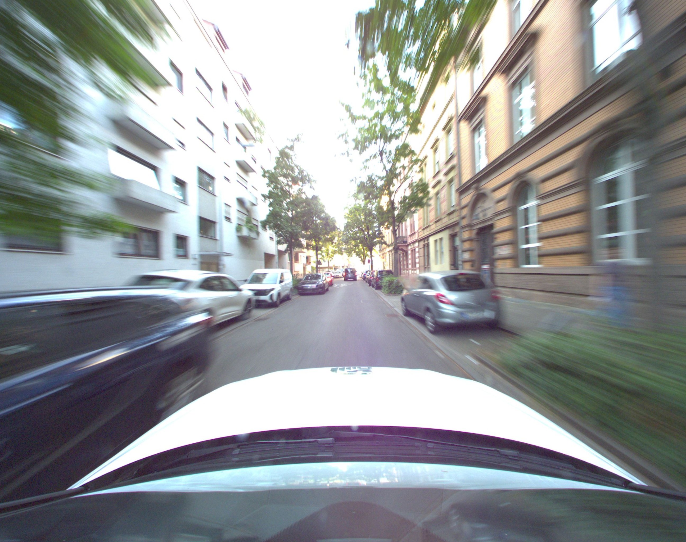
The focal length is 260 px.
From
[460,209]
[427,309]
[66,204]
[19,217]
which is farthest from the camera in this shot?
[460,209]

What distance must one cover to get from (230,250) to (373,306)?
1167 cm

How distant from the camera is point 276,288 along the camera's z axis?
11952mm

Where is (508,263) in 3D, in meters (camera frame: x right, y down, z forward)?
(6.73, -0.24, 10.75)

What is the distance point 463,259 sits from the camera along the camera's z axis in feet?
48.8

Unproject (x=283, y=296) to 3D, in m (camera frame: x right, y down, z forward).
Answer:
(-3.26, 1.36, 12.98)

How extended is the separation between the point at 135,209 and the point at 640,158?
533 inches

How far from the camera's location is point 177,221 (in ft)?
40.9

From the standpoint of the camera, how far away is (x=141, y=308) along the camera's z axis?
2476mm

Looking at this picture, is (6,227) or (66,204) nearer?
(66,204)

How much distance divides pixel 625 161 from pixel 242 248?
2030cm

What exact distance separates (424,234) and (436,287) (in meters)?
17.6

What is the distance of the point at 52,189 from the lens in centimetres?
374

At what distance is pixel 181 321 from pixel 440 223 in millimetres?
18365

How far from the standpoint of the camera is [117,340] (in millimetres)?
2112

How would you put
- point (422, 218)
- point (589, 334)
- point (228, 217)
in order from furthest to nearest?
point (422, 218)
point (228, 217)
point (589, 334)

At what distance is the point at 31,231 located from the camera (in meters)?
3.92

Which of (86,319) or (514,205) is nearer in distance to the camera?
(86,319)

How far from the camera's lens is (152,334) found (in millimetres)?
2459

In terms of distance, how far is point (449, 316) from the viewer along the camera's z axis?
5.77 metres

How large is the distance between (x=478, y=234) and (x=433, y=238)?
626 cm

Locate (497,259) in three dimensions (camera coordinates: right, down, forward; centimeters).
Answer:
(668, -45, 1143)

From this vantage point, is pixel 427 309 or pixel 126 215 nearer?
pixel 427 309
